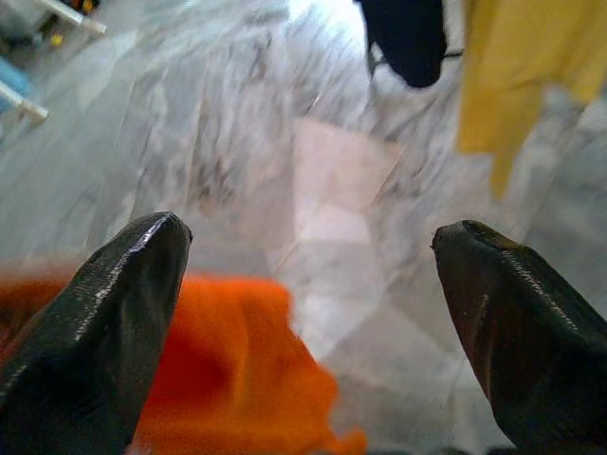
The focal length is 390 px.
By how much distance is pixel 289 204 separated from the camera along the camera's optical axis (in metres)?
0.94

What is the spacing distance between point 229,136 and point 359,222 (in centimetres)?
49.1

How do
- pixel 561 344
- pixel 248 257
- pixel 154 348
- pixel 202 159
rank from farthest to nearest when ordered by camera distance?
pixel 202 159, pixel 248 257, pixel 154 348, pixel 561 344

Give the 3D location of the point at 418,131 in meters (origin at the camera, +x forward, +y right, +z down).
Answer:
(0.940, 0.280, -0.226)

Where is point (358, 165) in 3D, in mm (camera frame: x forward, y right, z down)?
(942, 134, -143)

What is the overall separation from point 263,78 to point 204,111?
213mm

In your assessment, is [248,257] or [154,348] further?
[248,257]

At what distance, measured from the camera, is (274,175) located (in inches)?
39.45

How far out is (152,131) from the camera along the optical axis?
1.24m

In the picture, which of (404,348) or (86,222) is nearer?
(404,348)

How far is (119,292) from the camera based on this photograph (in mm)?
64

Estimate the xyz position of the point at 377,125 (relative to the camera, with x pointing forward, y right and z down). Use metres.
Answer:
(0.988, 0.187, -0.252)

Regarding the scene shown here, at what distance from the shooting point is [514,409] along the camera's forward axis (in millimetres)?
68

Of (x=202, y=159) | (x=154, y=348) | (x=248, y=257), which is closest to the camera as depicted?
(x=154, y=348)

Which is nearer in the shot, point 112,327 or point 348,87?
point 112,327

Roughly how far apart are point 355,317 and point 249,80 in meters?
0.84

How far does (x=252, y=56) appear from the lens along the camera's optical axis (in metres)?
1.29

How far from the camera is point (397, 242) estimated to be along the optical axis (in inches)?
32.53

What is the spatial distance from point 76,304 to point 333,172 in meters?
0.91

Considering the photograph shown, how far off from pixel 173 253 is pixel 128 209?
1.10 metres

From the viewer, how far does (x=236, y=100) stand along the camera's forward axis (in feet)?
3.93

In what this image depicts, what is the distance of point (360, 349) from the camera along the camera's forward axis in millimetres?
749

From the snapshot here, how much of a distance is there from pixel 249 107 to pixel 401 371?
84.2 cm
